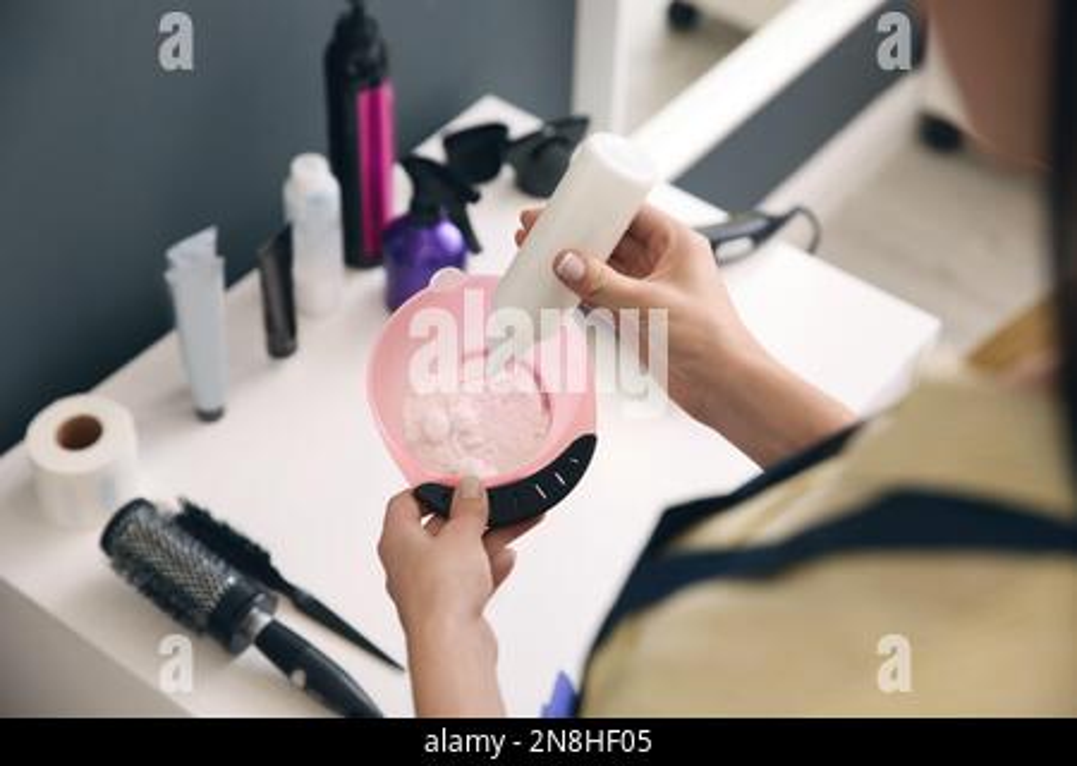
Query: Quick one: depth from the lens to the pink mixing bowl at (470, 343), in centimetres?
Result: 160
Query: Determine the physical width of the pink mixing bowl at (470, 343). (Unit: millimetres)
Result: 155
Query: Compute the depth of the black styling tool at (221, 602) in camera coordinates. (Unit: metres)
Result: 1.68
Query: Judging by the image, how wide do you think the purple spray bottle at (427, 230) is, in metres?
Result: 0.07
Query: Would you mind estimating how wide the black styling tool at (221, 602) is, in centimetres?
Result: 5
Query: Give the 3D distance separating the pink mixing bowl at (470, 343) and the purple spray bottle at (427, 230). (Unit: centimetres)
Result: 28
